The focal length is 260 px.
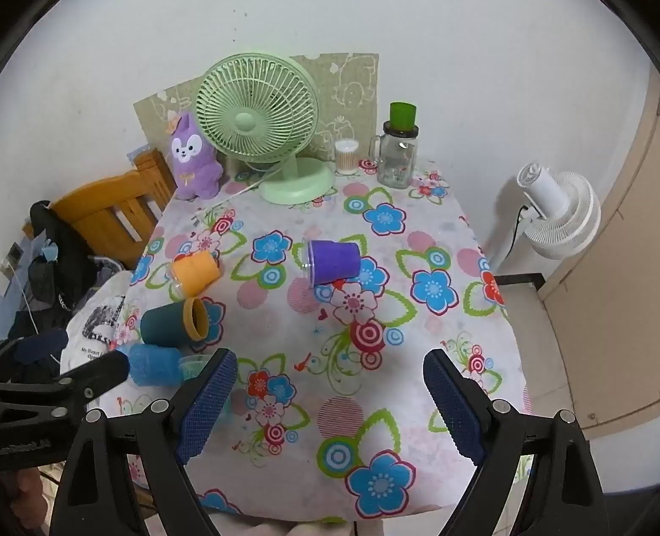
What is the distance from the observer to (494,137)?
559mm

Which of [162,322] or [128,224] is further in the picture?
[128,224]

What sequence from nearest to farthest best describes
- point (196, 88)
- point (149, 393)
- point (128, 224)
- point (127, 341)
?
point (149, 393) → point (127, 341) → point (196, 88) → point (128, 224)

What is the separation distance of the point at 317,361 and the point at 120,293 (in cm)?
64.1

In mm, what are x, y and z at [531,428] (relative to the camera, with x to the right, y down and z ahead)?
(66, 51, 53)

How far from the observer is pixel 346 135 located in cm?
58.6

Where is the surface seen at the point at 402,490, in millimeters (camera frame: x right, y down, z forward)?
(89, 268, 222)

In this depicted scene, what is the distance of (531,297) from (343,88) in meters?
1.414

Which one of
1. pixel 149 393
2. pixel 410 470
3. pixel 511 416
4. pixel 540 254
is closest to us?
pixel 511 416

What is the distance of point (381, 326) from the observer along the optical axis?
0.358 m

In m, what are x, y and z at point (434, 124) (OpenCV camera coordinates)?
(0.265, -0.369, 0.552)

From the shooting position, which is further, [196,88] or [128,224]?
[128,224]

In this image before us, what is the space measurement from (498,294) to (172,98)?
31.94 inches

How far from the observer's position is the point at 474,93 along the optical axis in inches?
18.39

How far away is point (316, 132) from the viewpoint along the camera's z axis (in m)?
0.576

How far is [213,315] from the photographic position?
386 millimetres

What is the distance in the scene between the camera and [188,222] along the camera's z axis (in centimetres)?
53.3

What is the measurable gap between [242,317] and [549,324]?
1.531 meters

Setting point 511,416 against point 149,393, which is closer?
point 511,416

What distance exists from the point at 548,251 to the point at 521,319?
749mm

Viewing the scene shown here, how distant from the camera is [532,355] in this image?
3.175ft

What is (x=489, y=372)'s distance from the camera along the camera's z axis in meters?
0.302

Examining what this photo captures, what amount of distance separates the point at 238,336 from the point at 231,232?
8.98 inches
